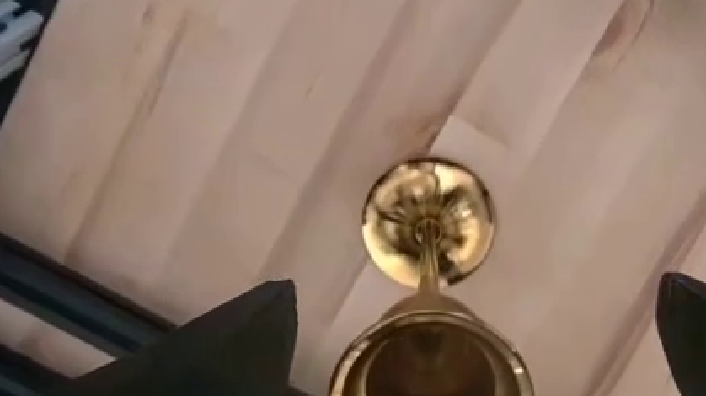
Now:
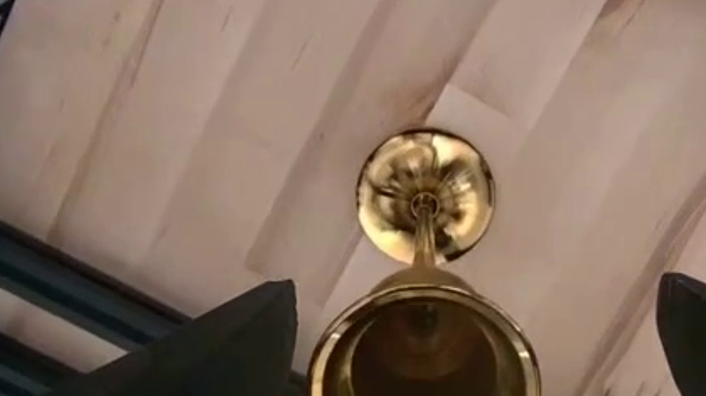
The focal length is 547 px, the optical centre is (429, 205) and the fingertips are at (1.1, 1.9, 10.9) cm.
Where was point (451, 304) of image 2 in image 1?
[455, 328]
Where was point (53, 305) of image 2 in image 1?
[71, 326]
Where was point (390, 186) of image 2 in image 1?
[395, 212]
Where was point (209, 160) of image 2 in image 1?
[222, 187]
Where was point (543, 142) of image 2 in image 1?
[541, 171]
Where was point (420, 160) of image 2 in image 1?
[424, 188]
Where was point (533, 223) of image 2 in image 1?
[531, 249]
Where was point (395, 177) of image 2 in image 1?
[400, 204]
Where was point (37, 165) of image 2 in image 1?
[57, 191]
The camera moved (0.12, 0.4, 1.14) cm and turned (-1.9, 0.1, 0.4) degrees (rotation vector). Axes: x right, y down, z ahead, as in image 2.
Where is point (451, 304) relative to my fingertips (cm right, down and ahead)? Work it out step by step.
In image 1: (455, 328)
Lens distortion: small
Corrected for the turn = (455, 328) rotated by (1.9, -0.1, -0.4) degrees = (455, 309)
Parallax in y = 309 - 304 = 5 px, too small to triangulate
Depth ≈ 8.3 cm
Right of the camera = (x - centre x) · depth / focal length = (451 - 429) · 8.3 / 547 = 0.3 cm
Down from the camera = (y - centre y) · depth / focal length = (304 - 205) · 8.3 / 547 = 1.5 cm
Offset = (right, down, depth) - fingertips = (0.3, 1.5, 8.3) - (1.1, 1.9, 10.9) = (-0.8, -0.4, -2.6) cm
Between the fingers? maybe
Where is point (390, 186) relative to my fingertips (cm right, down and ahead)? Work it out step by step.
In image 1: (395, 212)
Lens distortion: small
Corrected for the turn = (395, 212) rotated by (1.9, -0.1, -0.4) degrees = (394, 194)
Parallax in y = 194 - 186 = 8 px, too small to triangulate
Depth ≈ 25.7 cm
Right of the camera = (x - centre x) · depth / focal length = (390 - 429) · 25.7 / 547 = -1.8 cm
Down from the camera = (y - centre y) · depth / focal length = (186 - 205) · 25.7 / 547 = -0.9 cm
Offset = (right, down, depth) - fingertips = (-1.8, -0.9, 25.7) - (1.1, 1.9, 10.9) = (-2.9, -2.8, 14.8) cm
Between the fingers? no
